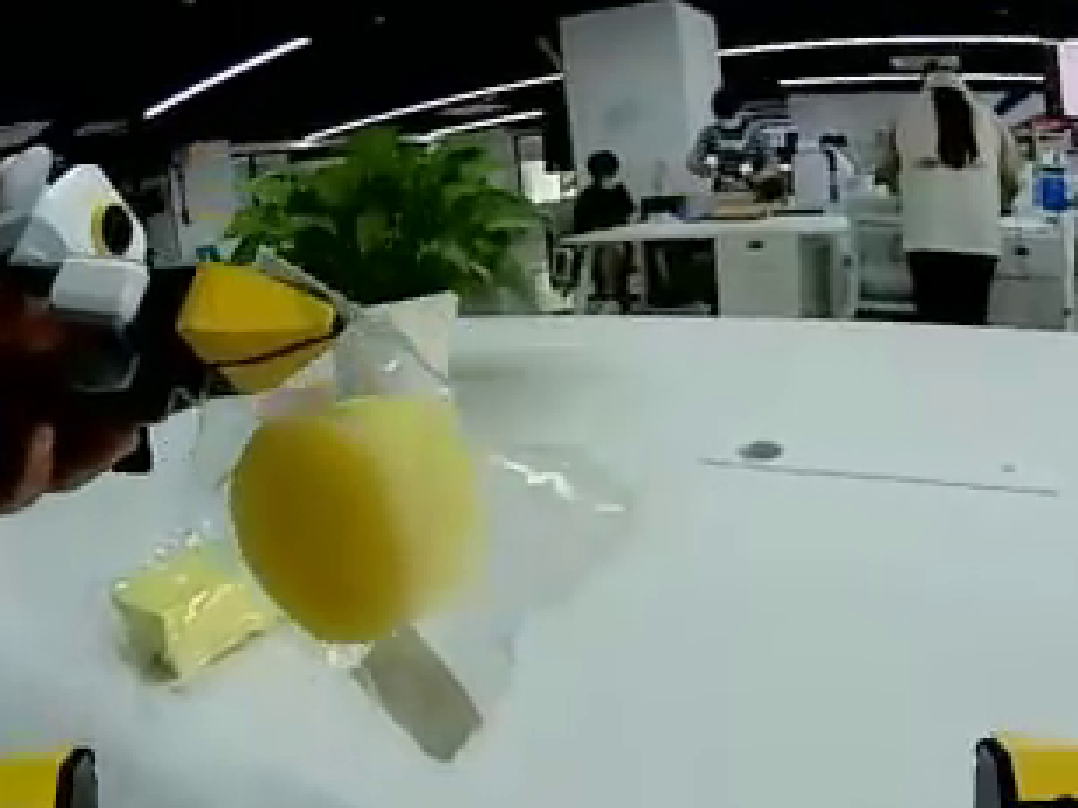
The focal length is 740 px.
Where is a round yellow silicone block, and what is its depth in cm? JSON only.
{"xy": [355, 515], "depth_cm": 19.3}
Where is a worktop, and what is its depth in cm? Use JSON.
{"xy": [883, 655], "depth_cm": 32.7}
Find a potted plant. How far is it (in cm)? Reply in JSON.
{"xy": [376, 218], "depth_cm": 72.9}
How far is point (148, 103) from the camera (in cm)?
511.7
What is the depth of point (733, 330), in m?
1.065
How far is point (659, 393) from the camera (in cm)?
79.9
